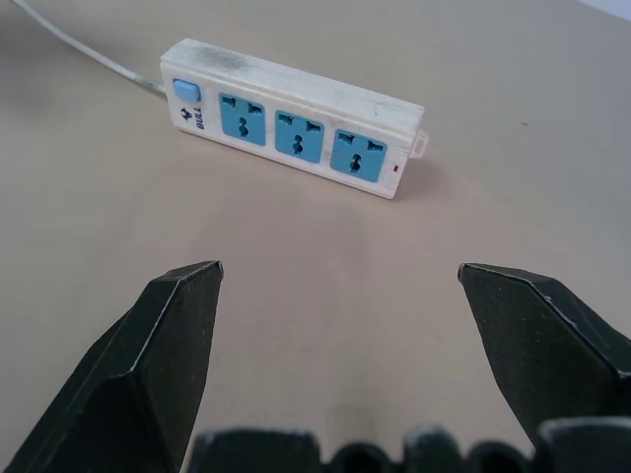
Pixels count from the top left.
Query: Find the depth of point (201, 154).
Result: 275mm.
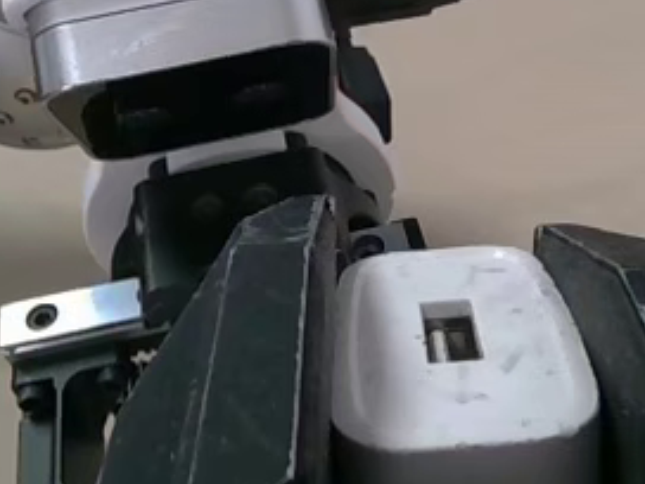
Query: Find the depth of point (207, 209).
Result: 179mm.
